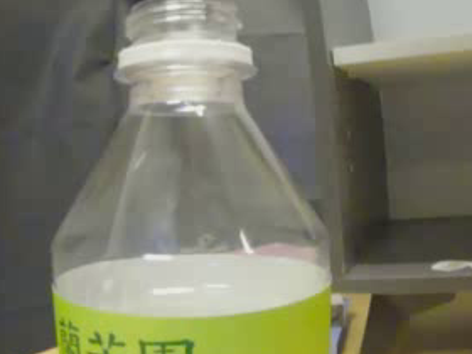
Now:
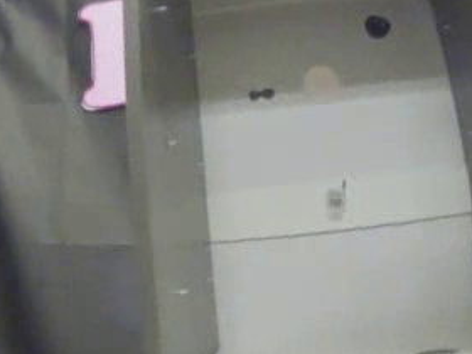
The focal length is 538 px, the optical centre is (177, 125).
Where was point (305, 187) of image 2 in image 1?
out of view
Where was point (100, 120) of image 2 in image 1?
out of view
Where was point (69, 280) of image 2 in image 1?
hidden
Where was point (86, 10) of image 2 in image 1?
out of view
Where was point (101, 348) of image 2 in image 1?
[266, 137]
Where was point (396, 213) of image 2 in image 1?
out of view
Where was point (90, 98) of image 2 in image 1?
out of view
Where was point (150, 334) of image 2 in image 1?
out of view
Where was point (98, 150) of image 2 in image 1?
out of view
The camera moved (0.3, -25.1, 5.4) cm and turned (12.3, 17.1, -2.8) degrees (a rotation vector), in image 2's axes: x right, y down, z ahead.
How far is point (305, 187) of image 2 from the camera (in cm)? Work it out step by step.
Same point in image 1: out of view, so can't triangulate
Depth ≈ 72.1 cm
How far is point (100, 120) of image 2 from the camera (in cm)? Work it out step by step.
Same point in image 1: out of view, so can't triangulate
Depth ≈ 126.1 cm
